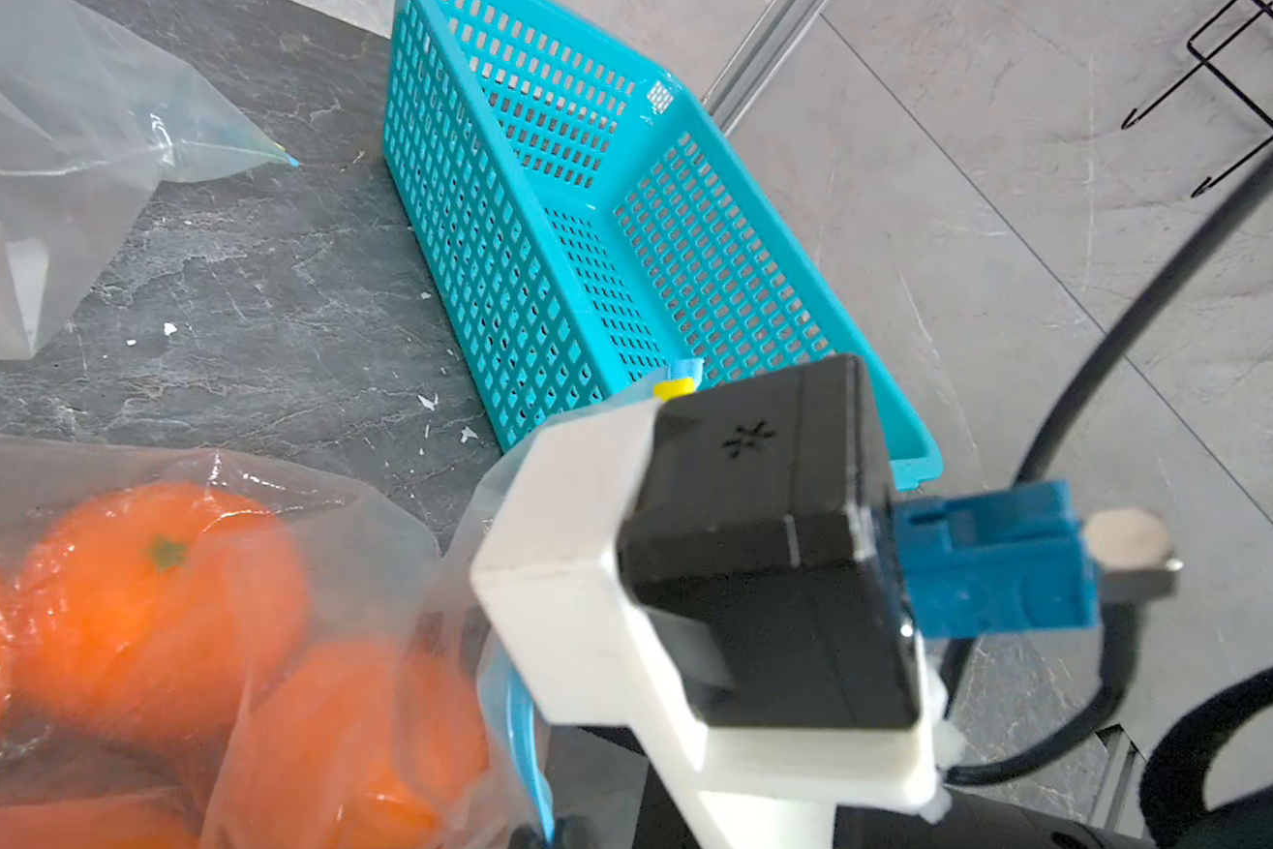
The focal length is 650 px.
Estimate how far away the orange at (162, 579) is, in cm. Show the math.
Actual span ≈ 7.0 cm
Edge pixels: (162, 483), (162, 743)
Apparent span = 743 − 483 = 260 px
Distance = focal length × actual span / apparent span = 650 × 7.0 / 260 = 17.5 cm
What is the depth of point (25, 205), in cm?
25.8
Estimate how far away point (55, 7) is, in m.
0.33
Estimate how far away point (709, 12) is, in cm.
67.3
